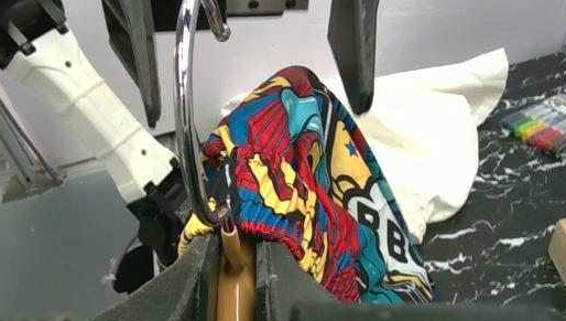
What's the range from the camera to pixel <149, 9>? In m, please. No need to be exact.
Pixel <149, 9> appears at a camera distance of 0.19 meters.
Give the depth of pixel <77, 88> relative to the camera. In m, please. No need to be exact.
Measured from the camera, pixel <77, 88> is 0.49 meters away.
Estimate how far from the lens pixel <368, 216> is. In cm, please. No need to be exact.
Pixel <368, 216> appears at a camera distance of 21 centimeters.
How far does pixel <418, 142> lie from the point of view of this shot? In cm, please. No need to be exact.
The camera is separated from pixel <418, 142> by 68 centimeters.
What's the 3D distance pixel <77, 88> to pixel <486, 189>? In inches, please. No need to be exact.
The actual distance between pixel <77, 88> and pixel <486, 189> is close to 21 inches.
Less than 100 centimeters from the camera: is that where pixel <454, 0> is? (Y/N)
Y
